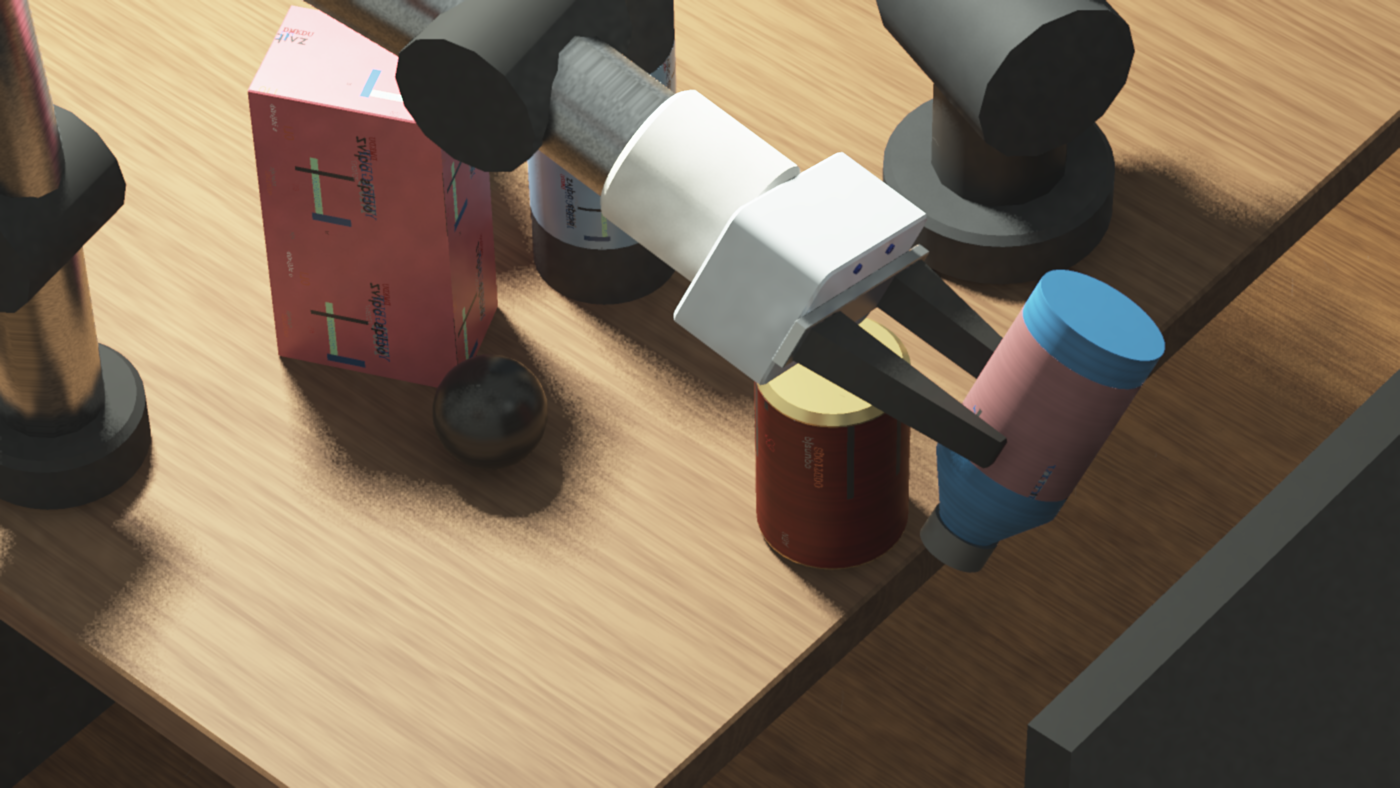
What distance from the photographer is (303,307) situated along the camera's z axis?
2.381 m

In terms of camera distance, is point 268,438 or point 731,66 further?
point 731,66

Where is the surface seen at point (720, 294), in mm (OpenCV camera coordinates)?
(8, -40, 1929)

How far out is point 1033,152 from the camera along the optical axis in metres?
2.382

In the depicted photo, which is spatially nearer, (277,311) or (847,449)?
(847,449)

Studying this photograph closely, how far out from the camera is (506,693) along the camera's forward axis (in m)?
2.261

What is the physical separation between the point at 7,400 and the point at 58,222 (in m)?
0.131

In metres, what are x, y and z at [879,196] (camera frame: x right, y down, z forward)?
(0.075, -0.082, 1.991)

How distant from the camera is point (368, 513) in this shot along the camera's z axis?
2340mm

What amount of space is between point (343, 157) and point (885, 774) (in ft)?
3.248

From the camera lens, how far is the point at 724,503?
92.16 inches

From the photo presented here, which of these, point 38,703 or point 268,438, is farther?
point 38,703

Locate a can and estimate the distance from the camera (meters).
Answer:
[829, 468], 2.252 meters

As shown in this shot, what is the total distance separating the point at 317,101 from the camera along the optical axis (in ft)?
7.457

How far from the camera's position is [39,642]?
2.319 meters

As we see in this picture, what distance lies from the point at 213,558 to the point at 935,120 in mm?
429

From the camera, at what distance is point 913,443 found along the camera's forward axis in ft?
7.763

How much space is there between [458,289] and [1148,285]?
0.357m
